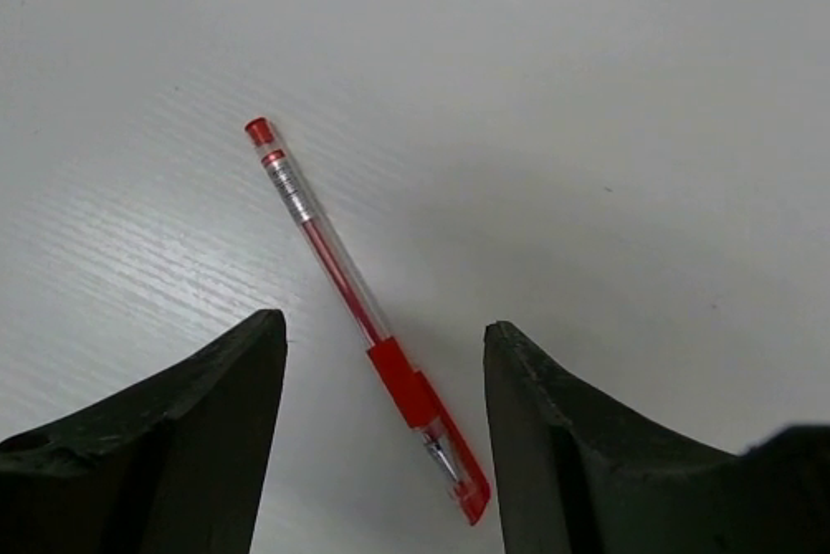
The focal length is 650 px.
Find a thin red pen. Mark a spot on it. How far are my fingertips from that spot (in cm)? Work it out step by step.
Where the fingertips would meet: pixel (380, 330), depth ~ 14.9 cm
Thin red pen: pixel (357, 300), depth ~ 21.8 cm
Ahead = object depth - fingertip depth = 21.8 - 14.9 = 6.9 cm
Right of the fingertips ~ -1.0 cm
Down from the fingertips ~ -0.2 cm
Total distance = sqrt(ahead**2 + right**2 + down**2) = sqrt(6.9**2 + (-1.0)**2 + (-0.2)**2) = 7.0 cm
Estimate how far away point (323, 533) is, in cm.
21.4
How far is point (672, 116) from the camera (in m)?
0.226
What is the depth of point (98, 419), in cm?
8.5
